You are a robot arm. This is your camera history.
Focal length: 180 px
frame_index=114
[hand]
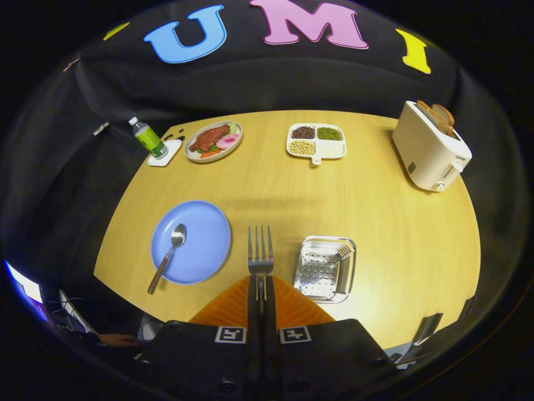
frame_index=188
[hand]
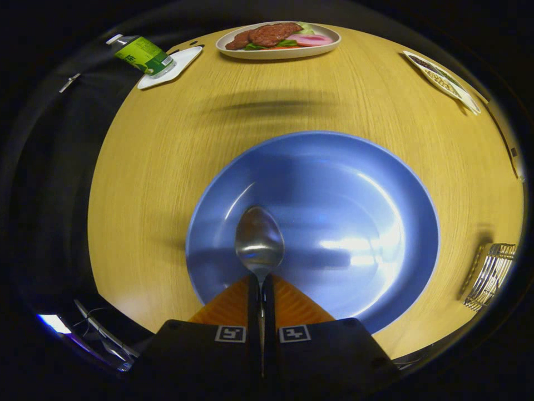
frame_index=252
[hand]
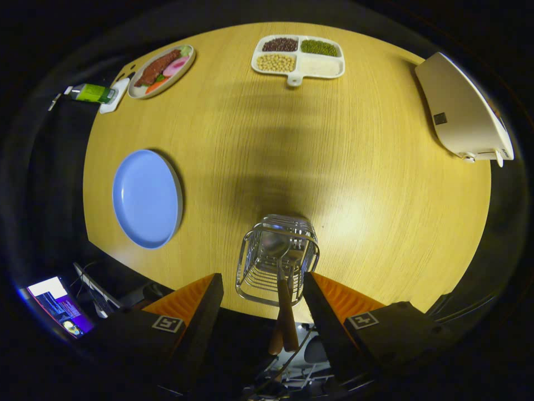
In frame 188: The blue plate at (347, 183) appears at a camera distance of 138 millimeters.
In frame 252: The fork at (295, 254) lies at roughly 251 millimeters from the camera.
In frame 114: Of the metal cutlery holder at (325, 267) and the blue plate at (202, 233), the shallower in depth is the metal cutlery holder.
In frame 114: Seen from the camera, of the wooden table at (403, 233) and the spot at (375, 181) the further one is the spot at (375, 181).
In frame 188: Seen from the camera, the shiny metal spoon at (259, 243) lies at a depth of 137 millimeters.
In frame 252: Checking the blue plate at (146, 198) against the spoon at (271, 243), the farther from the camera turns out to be the blue plate.
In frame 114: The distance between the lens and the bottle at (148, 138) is 500 millimeters.
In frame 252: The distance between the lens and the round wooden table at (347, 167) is 239 millimeters.
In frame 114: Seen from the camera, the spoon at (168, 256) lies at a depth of 337 millimeters.
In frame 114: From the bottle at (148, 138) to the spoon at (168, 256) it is 463 millimeters.
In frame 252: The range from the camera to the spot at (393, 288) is 239 millimeters.
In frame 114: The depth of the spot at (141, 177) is 563 millimeters.
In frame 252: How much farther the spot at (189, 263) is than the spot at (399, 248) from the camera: 85 millimeters.
